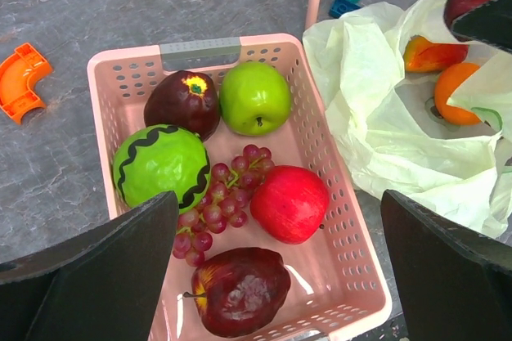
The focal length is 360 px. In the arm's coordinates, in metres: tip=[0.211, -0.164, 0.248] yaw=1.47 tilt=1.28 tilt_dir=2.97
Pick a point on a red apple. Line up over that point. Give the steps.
Red apple: at (289, 205)
Going straight down, the gripper lands at: (235, 252)
Gap right in the picture ≈ 0.046 m
Gap up in the picture ≈ 0.042 m
Picture right, in the arm's axes = (cos(yaw), sin(yaw)) = (cos(1.47), sin(1.47)) = (0.101, 0.995)
Picture up, in the arm's axes = (-sin(yaw), cos(yaw)) = (-0.995, 0.101)
Move = gap right * picture right + gap up * picture up = 0.046 * (0.101, 0.995) + 0.042 * (-0.995, 0.101) = (-0.037, 0.050) m
Target = tip + move = (0.211, -0.164) + (-0.037, 0.050) = (0.174, -0.114) m
Length of the move = sqrt((-0.037)^2 + 0.050^2) = 0.062 m
Already lined up (within 0.02 m)? 0.062 >= 0.02, so no
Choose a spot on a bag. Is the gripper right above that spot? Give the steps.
Bag: at (464, 168)
Going straight down, the gripper lands at: (235, 252)
Gap right in the picture ≈ 0.176 m
Gap up in the picture ≈ 0.061 m
Picture right, in the arm's axes = (cos(yaw), sin(yaw)) = (cos(1.47), sin(1.47)) = (0.101, 0.995)
Picture up, in the arm's axes = (-sin(yaw), cos(yaw)) = (-0.995, 0.101)
Move = gap right * picture right + gap up * picture up = 0.176 * (0.101, 0.995) + 0.061 * (-0.995, 0.101) = (-0.043, 0.181) m
Target = tip + move = (0.211, -0.164) + (-0.043, 0.181) = (0.168, 0.017) m
Length of the move = sqrt((-0.043)^2 + 0.181^2) = 0.186 m
Lined up (within 0.02 m)? 0.186 >= 0.02, so no
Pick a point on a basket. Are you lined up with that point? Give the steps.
Basket: at (334, 305)
Going straight down, the gripper lands at: (235, 252)
Gap right in the picture ≈ 0.109 m
Gap up in the picture ≈ -0.043 m
Picture right, in the arm's axes = (cos(yaw), sin(yaw)) = (cos(1.47), sin(1.47)) = (0.101, 0.995)
Picture up, in the arm's axes = (-sin(yaw), cos(yaw)) = (-0.995, 0.101)
Move = gap right * picture right + gap up * picture up = 0.109 * (0.101, 0.995) + (-0.043) * (-0.995, 0.101) = (0.054, 0.104) m
Target = tip + move = (0.211, -0.164) + (0.054, 0.104) = (0.265, -0.060) m
Length of the move = sqrt(0.054^2 + 0.104^2) = 0.117 m
Lined up (within 0.02 m)? 0.117 >= 0.02, so no
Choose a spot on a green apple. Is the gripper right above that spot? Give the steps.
Green apple: at (255, 89)
Going straight down, the gripper lands at: (235, 252)
Gap right in the picture ≈ 0.010 m
Gap up in the picture ≈ 0.155 m
Picture right, in the arm's axes = (cos(yaw), sin(yaw)) = (cos(1.47), sin(1.47)) = (0.101, 0.995)
Picture up, in the arm's axes = (-sin(yaw), cos(yaw)) = (-0.995, 0.101)
Move = gap right * picture right + gap up * picture up = 0.010 * (0.101, 0.995) + 0.155 * (-0.995, 0.101) = (-0.153, 0.026) m
Target = tip + move = (0.211, -0.164) + (-0.153, 0.026) = (0.058, -0.138) m
Length of the move = sqrt((-0.153)^2 + 0.026^2) = 0.155 m
Lined up (within 0.02 m)? 0.155 >= 0.02, so no
